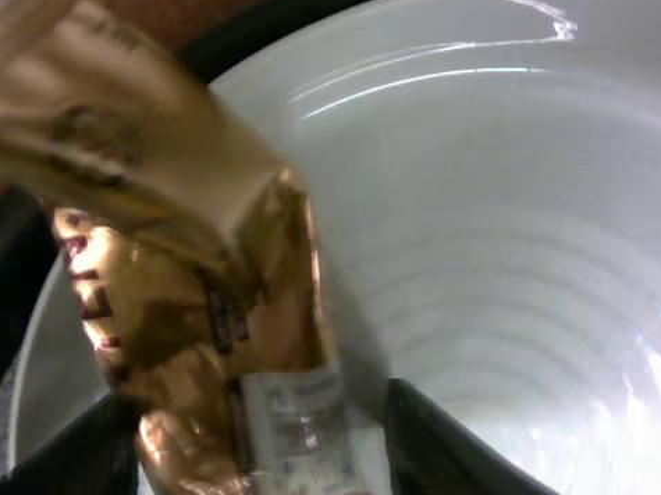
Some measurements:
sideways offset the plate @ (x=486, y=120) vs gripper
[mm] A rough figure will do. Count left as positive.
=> -45
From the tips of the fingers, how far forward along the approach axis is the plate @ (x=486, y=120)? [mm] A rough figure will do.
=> 22
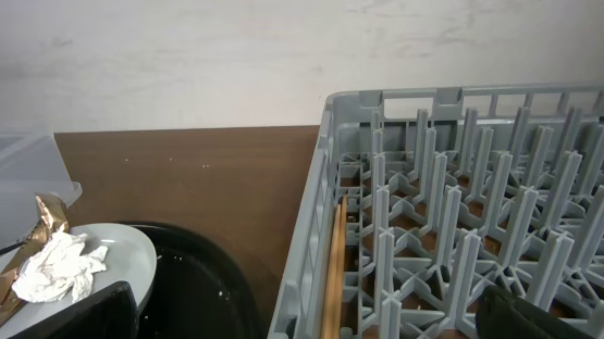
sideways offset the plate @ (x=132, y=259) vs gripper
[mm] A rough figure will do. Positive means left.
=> +169
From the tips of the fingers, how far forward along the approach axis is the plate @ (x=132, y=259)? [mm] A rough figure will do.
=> 208
